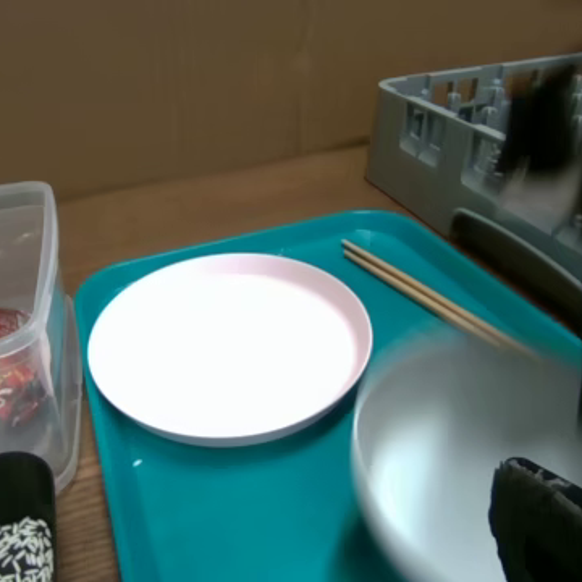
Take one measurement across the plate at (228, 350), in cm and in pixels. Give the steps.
Actual size ≈ 18.2 cm
Edge pixels: (88, 350), (369, 350)
Size in the image = 369 − 88 = 281 px
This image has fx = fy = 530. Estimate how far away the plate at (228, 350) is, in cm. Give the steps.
Distance = focal length × actual size ÷ size in the image = 530 × 18.2 ÷ 281 = 34.3 cm
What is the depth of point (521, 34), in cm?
67.8
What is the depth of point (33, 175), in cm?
56.4
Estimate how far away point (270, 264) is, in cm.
41.5
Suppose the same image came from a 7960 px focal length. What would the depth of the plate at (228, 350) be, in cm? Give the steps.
Distance = focal length × actual size ÷ size in the image = 7960 × 18.2 ÷ 281 = 515.6 cm
